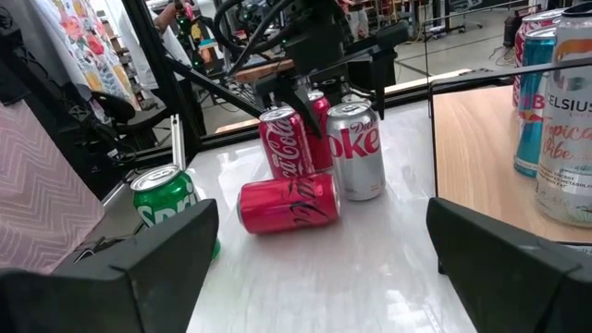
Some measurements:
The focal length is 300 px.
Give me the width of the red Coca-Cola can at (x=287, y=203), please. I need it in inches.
About 2.4 in, judging by the image.
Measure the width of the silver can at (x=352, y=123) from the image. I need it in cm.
That'd be about 6.1 cm.
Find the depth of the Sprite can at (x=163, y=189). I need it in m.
About 0.312 m from the camera.
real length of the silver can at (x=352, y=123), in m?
Somewhere around 0.128 m.
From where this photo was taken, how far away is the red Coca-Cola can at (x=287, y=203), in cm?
Estimated at 36.8 cm.
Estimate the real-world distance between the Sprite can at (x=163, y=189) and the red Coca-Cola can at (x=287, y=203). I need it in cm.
Close to 14.0 cm.
